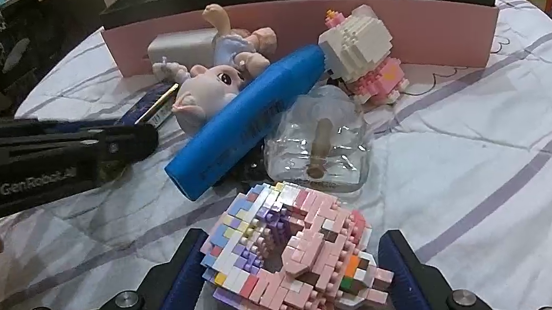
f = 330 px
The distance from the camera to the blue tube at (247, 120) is 14 centimeters.
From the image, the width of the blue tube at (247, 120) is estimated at 2 centimeters.
